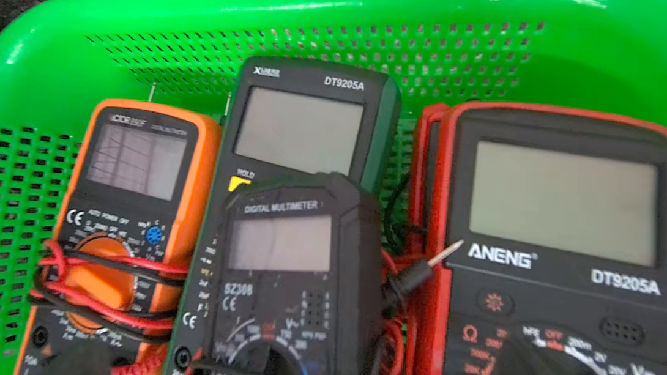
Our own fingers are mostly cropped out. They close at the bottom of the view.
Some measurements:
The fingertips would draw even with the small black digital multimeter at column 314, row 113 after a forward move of 12 centimetres.
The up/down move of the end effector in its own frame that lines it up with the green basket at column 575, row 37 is 4 centimetres up.
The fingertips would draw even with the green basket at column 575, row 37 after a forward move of 11 centimetres.
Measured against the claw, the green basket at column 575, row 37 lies right.
